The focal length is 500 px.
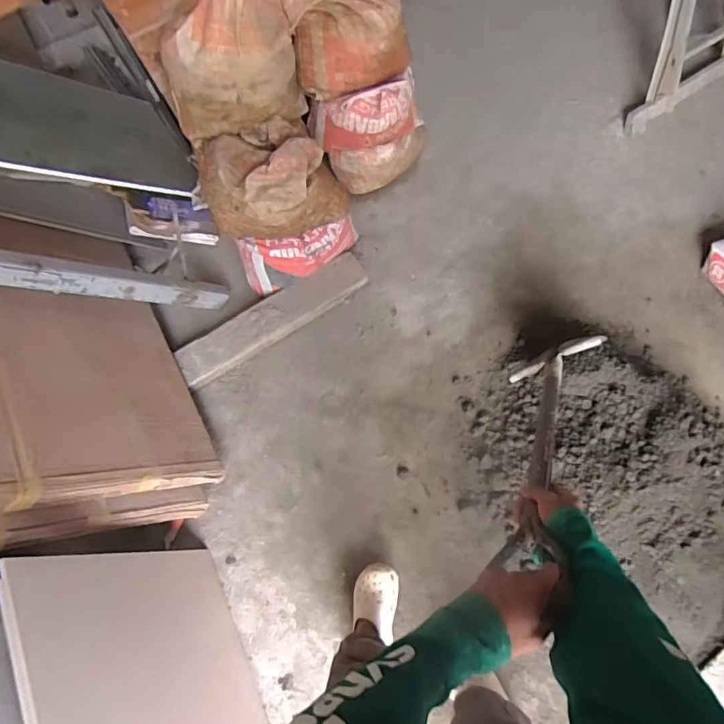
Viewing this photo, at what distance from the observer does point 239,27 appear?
3.860ft

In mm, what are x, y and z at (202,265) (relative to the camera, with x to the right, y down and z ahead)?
(-497, -303, 1731)

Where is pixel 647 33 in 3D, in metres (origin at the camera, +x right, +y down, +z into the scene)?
(1.066, -1.209, 1.794)

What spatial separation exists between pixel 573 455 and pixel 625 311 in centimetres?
51.1

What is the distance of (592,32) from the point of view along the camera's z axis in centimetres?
192.1

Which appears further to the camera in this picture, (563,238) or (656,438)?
(563,238)

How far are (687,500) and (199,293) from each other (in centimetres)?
143.4

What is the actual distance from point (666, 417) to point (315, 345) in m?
0.98

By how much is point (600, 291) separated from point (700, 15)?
1216mm

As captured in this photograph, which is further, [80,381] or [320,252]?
[320,252]

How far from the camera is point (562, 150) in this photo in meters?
1.67

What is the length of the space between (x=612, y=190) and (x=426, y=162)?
622 mm

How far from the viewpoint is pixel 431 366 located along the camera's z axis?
1454mm

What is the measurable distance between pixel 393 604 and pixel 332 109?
127.7 centimetres

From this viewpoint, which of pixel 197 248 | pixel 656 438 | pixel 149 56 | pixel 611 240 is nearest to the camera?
pixel 656 438

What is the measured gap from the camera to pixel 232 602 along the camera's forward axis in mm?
1300

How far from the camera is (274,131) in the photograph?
1327mm

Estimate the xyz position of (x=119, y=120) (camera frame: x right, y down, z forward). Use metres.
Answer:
(-0.667, -0.674, 1.571)

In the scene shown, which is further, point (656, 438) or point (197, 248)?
point (197, 248)

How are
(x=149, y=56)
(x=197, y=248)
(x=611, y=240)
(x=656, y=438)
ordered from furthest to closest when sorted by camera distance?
(x=197, y=248) > (x=611, y=240) > (x=149, y=56) > (x=656, y=438)

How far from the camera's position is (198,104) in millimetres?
1256

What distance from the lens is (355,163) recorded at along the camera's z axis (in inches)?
62.18

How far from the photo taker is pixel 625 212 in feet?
5.04
